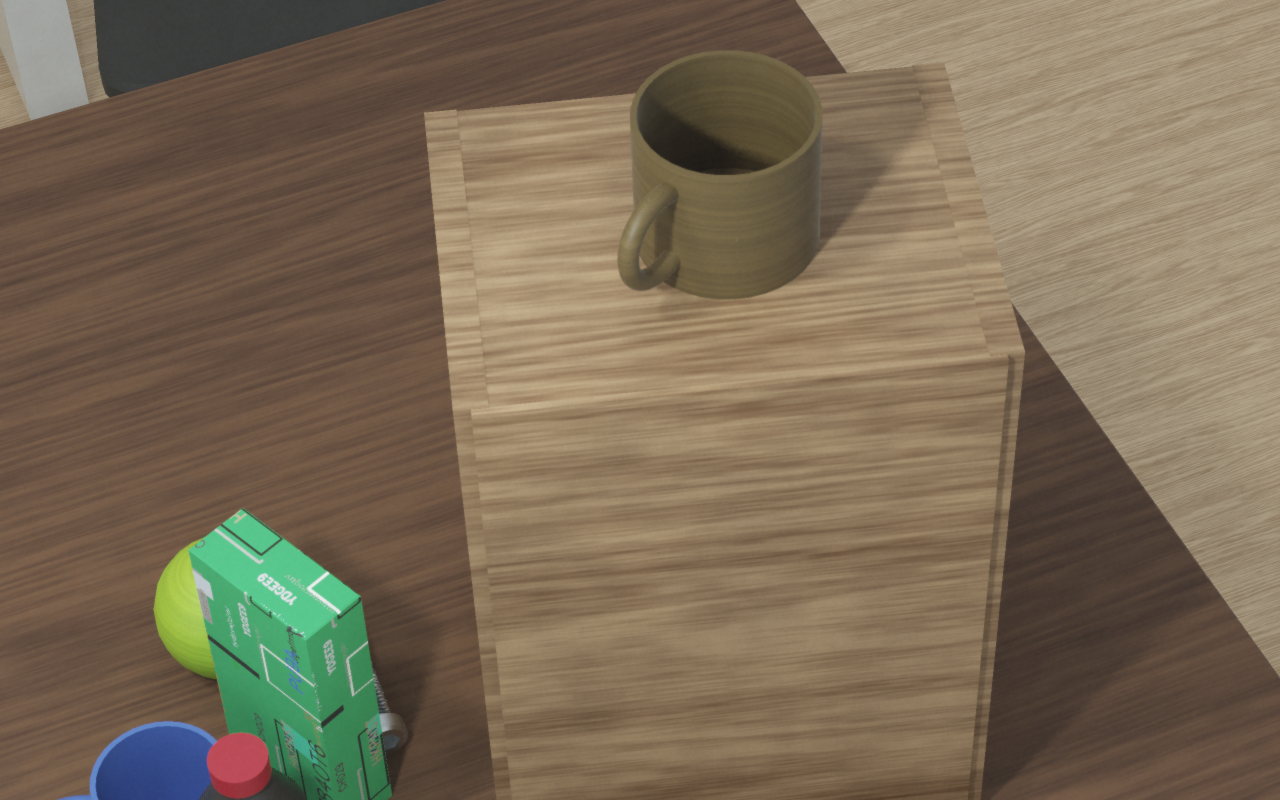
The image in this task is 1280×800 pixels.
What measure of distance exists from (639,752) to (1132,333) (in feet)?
4.762

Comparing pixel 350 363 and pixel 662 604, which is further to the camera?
pixel 350 363

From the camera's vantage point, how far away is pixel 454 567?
1729mm

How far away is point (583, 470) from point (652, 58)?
72.6 cm

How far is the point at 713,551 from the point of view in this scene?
4.625ft

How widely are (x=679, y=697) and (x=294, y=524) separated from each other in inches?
13.98

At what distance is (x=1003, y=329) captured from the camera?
134.5 cm

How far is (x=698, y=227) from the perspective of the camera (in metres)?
1.332

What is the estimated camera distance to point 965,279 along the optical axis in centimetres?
136.8

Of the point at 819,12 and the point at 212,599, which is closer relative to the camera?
the point at 212,599

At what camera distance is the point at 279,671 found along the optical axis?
1523 millimetres

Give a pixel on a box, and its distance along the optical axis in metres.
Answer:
(292,660), 1.501 metres

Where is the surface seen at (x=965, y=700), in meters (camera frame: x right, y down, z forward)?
(0.168, 0.155, 1.522)

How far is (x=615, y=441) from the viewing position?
1.343 m

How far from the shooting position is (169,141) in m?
1.986

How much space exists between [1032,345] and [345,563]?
1.476ft

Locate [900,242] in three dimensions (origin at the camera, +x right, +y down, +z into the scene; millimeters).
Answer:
(123, -74, 1386)

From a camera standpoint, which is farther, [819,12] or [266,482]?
[819,12]
